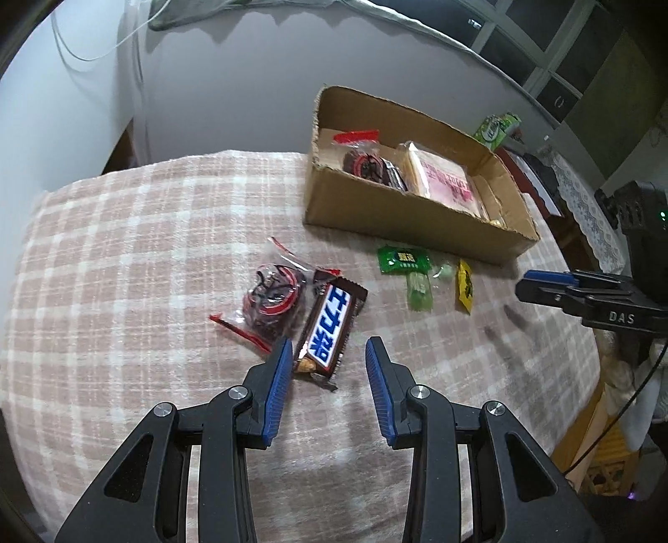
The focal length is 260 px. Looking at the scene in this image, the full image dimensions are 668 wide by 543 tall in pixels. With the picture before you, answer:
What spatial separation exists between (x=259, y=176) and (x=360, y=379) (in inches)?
7.66

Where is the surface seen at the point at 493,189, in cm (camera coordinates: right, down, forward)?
(22.8, -12.3, 28.9)

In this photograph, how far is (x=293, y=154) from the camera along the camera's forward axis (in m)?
0.253

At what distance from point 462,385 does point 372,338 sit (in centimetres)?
12.6

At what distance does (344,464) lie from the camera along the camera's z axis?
0.132 m

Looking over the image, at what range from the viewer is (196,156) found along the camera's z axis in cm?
21.0

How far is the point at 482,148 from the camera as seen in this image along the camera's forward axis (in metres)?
0.284

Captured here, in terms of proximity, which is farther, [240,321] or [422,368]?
[422,368]

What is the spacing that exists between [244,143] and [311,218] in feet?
1.901

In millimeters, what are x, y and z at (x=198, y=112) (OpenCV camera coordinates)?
(-332, -416, 488)

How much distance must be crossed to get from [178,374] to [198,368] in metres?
0.015

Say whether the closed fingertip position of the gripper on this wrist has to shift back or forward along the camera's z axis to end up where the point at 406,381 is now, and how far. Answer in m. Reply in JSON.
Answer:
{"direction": "back", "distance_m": 0.044}

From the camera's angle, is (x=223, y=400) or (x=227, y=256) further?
(x=227, y=256)

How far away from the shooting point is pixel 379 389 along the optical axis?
0.283ft

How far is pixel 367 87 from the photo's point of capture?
543 millimetres

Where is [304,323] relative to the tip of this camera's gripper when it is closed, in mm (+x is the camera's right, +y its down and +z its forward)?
(-17, -4, 43)

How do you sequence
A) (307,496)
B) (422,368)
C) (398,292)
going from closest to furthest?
(307,496) < (422,368) < (398,292)

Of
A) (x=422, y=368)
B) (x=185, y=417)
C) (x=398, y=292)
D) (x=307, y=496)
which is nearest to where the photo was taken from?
(x=185, y=417)

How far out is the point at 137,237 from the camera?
164 millimetres

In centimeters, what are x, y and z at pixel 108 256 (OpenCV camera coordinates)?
(-17.7, -1.8, 14.9)

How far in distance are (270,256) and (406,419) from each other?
15.0 centimetres

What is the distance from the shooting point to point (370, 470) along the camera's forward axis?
0.133 m

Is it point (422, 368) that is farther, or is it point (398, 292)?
point (398, 292)

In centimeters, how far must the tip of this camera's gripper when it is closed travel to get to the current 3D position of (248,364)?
5.8

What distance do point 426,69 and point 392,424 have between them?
31.20 inches

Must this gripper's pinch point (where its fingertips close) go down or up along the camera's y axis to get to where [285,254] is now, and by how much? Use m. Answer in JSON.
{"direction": "up", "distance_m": 0.052}

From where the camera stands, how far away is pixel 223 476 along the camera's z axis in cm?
4.4
